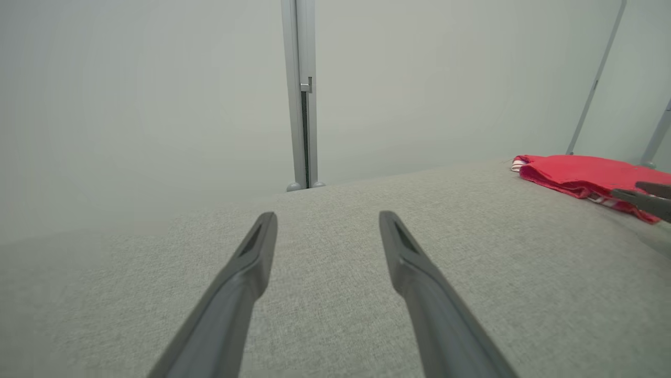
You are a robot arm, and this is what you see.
**Question:** Could you work out the distance between the spot at pixel [472, 19] and the spot at pixel [191, 46]?
a. 69cm
b. 142cm
**Answer:** a

**Question:** what's the real distance the spot at pixel [504, 231] to the spot at pixel [623, 196]
a. 34cm
b. 9cm
c. 67cm
d. 18cm
**Answer:** d

**Question:** how about the spot at pixel [282, 20], is it farther than 130cm from the camera
a. No
b. Yes
**Answer:** a

**Question:** For this image, determine the depth of the spot at pixel [472, 19].
a. 39cm
b. 66cm
c. 111cm
**Answer:** b

**Question:** distance camera the spot at pixel [371, 223]
a. 55cm
b. 29cm
c. 15cm
**Answer:** b

